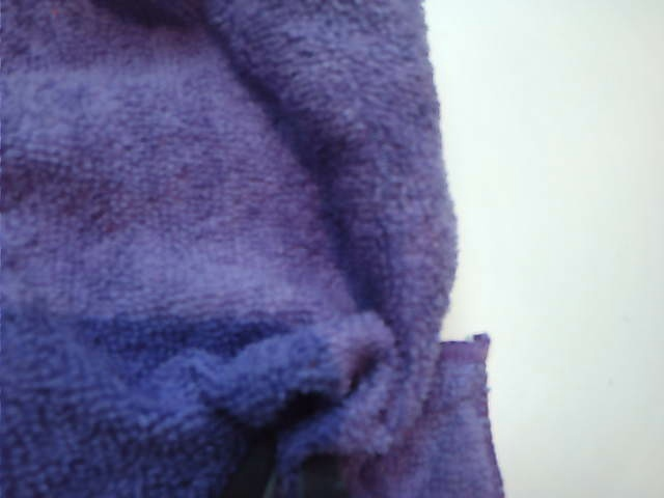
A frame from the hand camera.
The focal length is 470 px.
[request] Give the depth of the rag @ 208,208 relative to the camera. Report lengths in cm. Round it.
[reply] 11
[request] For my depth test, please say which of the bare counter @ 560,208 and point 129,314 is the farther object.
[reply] bare counter @ 560,208
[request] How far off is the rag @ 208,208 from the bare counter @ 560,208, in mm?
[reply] 101
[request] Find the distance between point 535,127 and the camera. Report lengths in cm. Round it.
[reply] 15
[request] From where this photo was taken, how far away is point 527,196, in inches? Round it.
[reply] 5
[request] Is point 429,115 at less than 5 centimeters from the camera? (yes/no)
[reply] no
